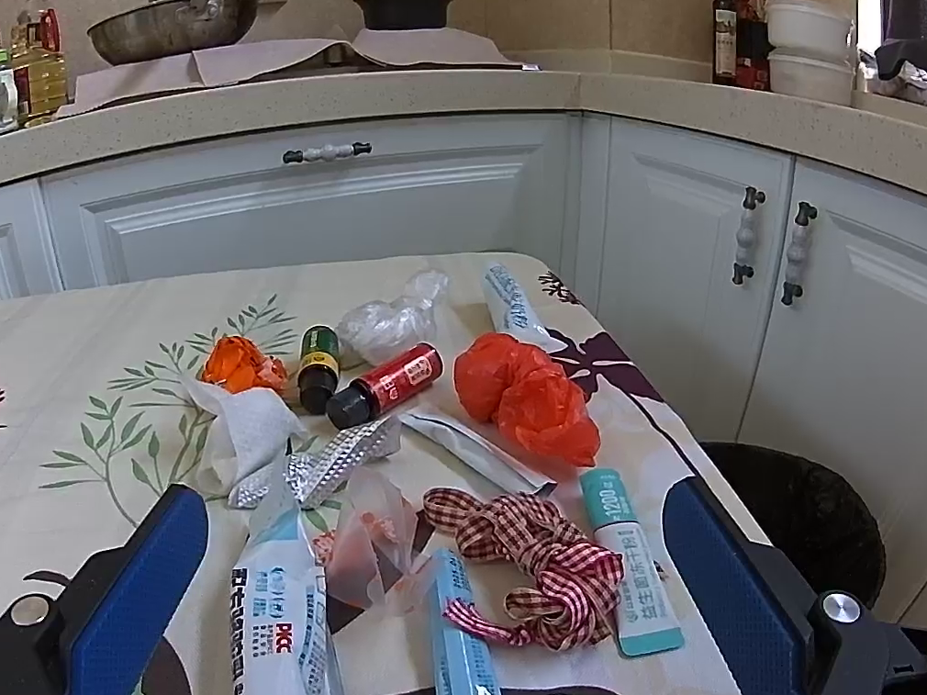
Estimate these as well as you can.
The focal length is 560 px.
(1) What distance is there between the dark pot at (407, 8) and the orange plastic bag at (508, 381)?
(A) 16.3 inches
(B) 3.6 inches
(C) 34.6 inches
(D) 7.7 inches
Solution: (C)
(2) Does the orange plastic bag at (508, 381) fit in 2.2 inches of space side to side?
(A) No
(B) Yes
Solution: (B)
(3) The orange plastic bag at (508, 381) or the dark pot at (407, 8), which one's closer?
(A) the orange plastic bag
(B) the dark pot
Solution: (A)
